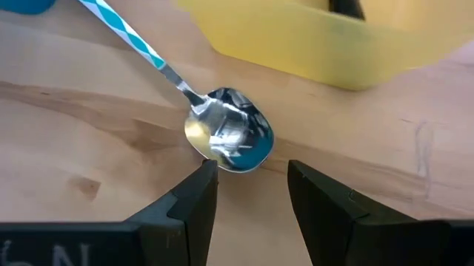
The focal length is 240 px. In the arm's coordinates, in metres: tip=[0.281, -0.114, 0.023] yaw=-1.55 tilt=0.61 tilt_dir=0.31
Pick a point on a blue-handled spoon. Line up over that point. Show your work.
Blue-handled spoon: pixel (221, 137)
Spot straight below the gripper: (264, 174)
Error right in the image ≈ -0.022 m
Error up in the image ≈ 0.019 m
Image right, in the arm's axes = (cos(yaw), sin(yaw)) = (cos(-1.55), sin(-1.55)) = (0.021, -1.000)
Image up, in the arm's axes = (-sin(yaw), cos(yaw)) = (1.000, 0.021)
Move = error right × image right + error up × image up = -0.022 × (0.021, -1.000) + 0.019 × (1.000, 0.021) = (0.019, 0.022) m
Target = tip + move = (0.281, -0.114) + (0.019, 0.022) = (0.300, -0.092) m
Length of the move = √(0.019² + 0.022²) = 0.029 m
Lined up already (within 0.02 m)? 0.029 ≥ 0.02, so no
